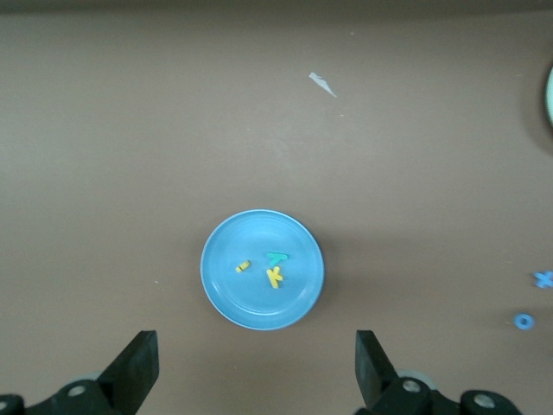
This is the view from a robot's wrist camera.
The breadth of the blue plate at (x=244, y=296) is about 198 mm.
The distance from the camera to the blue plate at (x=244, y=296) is 556 mm.
